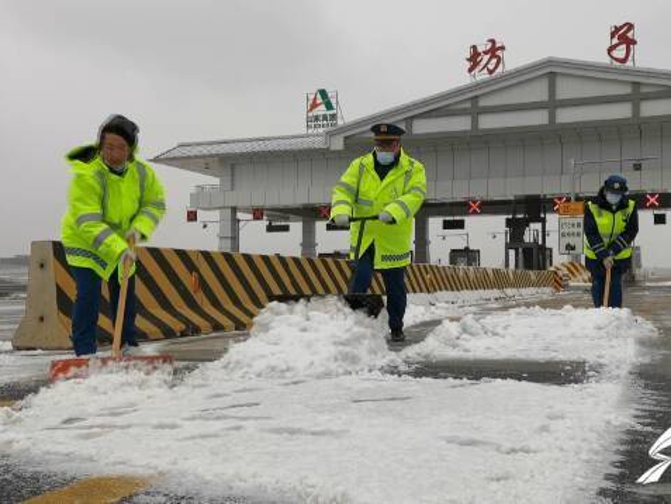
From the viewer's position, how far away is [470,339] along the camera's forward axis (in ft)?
21.9

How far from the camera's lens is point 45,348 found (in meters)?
6.78

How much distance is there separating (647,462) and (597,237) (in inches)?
282

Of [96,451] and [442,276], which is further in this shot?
[442,276]

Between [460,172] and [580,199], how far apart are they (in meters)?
7.15

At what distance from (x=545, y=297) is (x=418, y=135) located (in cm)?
1944

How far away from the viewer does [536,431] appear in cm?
307

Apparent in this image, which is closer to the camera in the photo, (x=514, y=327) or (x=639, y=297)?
(x=514, y=327)

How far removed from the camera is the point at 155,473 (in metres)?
2.54

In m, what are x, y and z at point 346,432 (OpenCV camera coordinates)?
(0.05, 0.74, 3.04)

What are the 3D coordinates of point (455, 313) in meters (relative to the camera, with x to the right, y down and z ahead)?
(1.97, 1.01, 12.21)

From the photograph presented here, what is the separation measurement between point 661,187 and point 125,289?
37176mm

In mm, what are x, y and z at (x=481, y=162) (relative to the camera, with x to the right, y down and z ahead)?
(8042, -4910, 40742)

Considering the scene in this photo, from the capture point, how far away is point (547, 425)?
3.11 m

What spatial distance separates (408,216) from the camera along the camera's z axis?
6.54 metres

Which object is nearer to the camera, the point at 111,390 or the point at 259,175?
the point at 111,390

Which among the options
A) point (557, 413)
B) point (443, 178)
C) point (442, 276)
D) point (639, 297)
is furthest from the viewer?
point (443, 178)

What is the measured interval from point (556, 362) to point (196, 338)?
417cm

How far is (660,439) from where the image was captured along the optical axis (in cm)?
300

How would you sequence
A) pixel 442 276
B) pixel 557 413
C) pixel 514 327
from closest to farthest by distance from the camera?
pixel 557 413, pixel 514 327, pixel 442 276

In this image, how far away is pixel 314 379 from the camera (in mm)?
4488

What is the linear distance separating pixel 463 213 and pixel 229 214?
623 inches

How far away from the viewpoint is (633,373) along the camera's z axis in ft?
15.8
